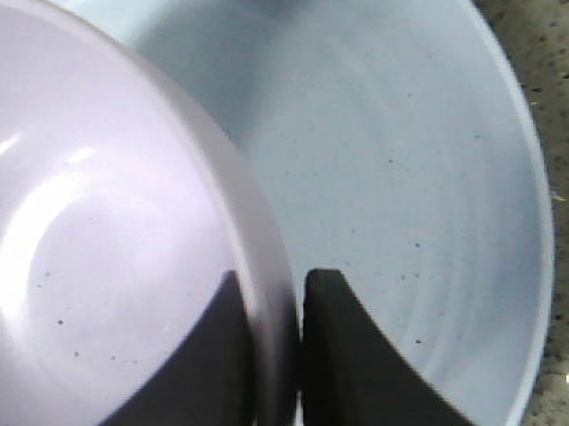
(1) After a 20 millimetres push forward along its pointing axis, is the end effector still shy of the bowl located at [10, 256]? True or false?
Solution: True.
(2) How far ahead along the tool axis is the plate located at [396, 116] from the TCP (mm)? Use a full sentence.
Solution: Ignoring sideways offset, the plate located at [396, 116] is ahead of the fingertips along the gripper's axis by 87 millimetres.
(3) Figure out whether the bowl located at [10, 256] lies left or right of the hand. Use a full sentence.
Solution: To reach the bowl located at [10, 256], the hand has to go left.
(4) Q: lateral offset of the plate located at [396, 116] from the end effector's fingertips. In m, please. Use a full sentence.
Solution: The side-to-side move that centers the gripper on the plate located at [396, 116] is 0.032 metres to the right.
